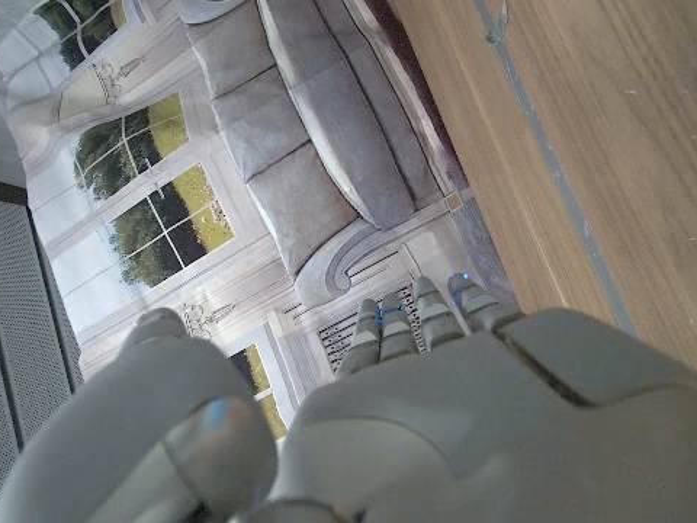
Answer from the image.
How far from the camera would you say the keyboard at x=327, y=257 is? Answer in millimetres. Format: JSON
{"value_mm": null}
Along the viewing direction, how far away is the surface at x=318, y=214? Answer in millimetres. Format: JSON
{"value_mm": 603}
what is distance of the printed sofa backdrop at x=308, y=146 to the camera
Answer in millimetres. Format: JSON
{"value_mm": 600}
